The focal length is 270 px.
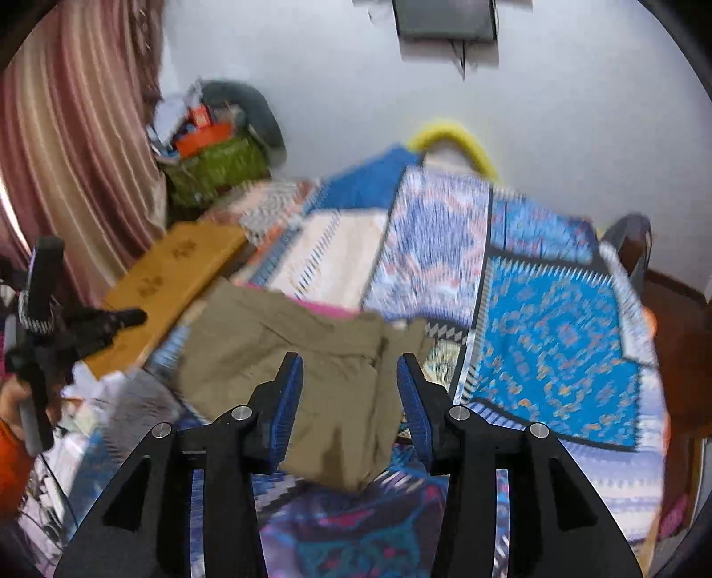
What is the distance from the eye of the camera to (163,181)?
1238 mm

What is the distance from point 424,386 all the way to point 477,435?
0.102 ft

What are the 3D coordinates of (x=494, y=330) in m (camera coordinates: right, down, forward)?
(0.177, 0.042, 0.296)

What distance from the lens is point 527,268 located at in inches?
14.32

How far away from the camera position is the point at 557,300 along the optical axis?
0.304 m

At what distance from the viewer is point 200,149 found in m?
1.075

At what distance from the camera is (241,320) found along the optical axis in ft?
1.192

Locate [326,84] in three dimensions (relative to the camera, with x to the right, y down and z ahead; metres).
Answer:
(-0.104, -1.041, 1.058)

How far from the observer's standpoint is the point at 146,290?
548mm

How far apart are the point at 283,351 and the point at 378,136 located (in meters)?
1.239

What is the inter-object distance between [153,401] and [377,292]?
359 mm

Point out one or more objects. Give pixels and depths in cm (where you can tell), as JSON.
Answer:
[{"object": "dark wall-mounted screen", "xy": [445, 19]}, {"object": "quilt", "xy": [565, 337], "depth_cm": 26.6}, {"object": "pants", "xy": [330, 400], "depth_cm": 24.3}]

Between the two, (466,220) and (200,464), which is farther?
(466,220)

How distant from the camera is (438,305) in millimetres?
348

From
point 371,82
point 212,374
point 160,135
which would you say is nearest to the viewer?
point 212,374

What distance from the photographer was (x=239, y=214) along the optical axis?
78.2 centimetres

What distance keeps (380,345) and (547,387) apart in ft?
0.651

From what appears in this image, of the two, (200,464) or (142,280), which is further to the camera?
(142,280)
